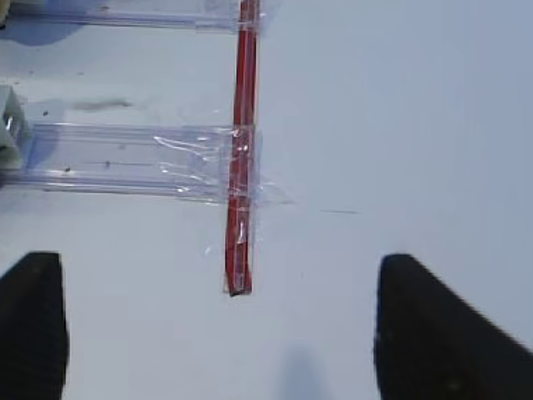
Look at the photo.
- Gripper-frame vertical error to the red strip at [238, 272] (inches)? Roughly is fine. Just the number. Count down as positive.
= 4
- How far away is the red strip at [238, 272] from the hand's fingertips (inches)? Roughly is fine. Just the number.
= 7
